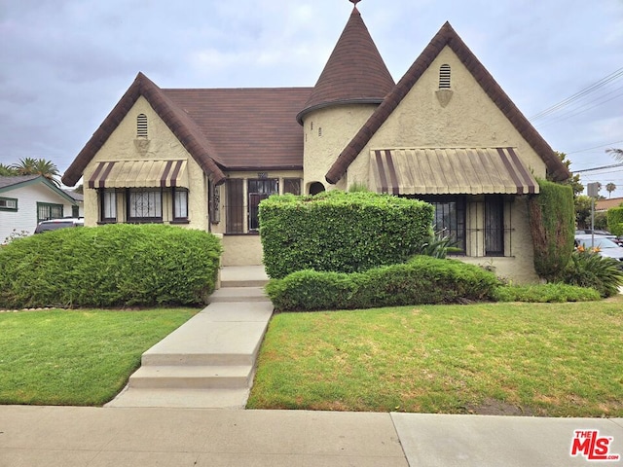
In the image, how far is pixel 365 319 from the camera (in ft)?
22.0

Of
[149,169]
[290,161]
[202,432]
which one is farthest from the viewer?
[290,161]

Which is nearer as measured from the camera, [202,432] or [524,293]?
[202,432]

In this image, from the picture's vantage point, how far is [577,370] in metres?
4.79

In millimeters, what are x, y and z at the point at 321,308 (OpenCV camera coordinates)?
(211, 1558, 7672)

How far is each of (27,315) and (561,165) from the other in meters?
13.6

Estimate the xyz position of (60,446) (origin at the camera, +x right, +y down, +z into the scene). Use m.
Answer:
(-2.34, 1.99, 3.47)

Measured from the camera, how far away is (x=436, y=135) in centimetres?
1079

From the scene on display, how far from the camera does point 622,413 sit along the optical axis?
4.06 meters

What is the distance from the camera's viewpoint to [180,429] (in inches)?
147

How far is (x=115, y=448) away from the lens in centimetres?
343

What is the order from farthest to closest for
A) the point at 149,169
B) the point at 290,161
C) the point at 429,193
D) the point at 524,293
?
the point at 290,161
the point at 149,169
the point at 429,193
the point at 524,293

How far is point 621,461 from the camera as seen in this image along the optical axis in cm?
327

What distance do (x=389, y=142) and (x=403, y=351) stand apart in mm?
7048

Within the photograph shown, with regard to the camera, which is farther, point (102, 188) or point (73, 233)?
point (102, 188)

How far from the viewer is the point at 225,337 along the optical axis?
596 centimetres

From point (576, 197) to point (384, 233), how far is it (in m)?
44.2

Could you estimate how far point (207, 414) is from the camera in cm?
406

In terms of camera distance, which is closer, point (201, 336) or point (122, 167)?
point (201, 336)

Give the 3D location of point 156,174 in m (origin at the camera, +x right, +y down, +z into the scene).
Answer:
(-4.68, -1.78, 11.20)

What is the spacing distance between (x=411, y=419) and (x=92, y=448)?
310 centimetres

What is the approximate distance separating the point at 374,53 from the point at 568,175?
26.0 ft

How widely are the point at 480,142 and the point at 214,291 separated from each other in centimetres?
851
